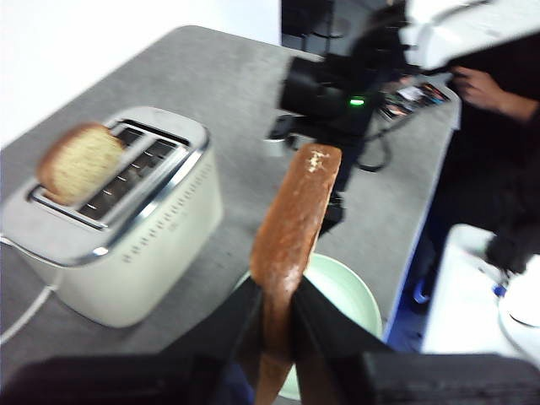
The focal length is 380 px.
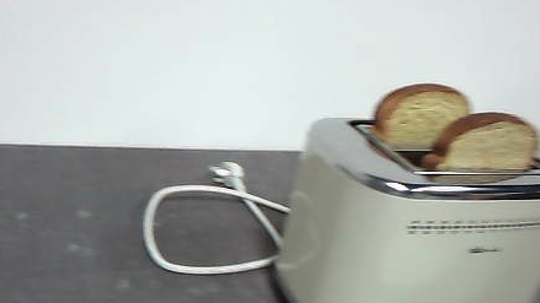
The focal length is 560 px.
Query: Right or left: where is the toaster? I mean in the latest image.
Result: Right.
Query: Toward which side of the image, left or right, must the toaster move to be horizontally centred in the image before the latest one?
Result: Right.
